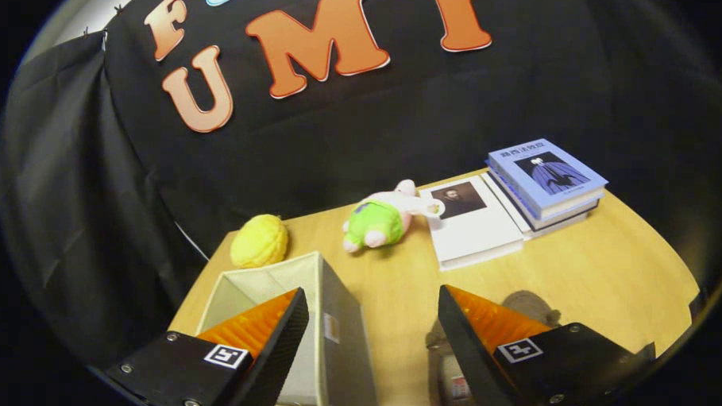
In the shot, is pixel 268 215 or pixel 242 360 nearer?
pixel 242 360

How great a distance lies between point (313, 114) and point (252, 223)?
15.15 inches

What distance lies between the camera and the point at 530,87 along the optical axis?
1.905 ft

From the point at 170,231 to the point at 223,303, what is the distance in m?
0.825

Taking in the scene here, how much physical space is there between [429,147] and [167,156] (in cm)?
97.7

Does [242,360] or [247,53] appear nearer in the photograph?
[242,360]

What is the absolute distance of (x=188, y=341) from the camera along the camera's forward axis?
2.85 inches

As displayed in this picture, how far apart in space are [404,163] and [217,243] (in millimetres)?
872

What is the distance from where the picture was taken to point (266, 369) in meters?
0.076

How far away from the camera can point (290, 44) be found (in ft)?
1.899

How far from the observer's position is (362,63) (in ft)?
1.985

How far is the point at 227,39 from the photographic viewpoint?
563mm

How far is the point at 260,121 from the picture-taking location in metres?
0.720

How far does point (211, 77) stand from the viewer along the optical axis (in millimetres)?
637

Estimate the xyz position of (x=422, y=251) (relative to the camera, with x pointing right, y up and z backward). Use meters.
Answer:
(0.118, -0.109, -0.486)

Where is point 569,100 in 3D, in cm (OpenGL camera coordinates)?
(66.5, 36.0, -56.8)

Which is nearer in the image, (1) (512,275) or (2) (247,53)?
(1) (512,275)
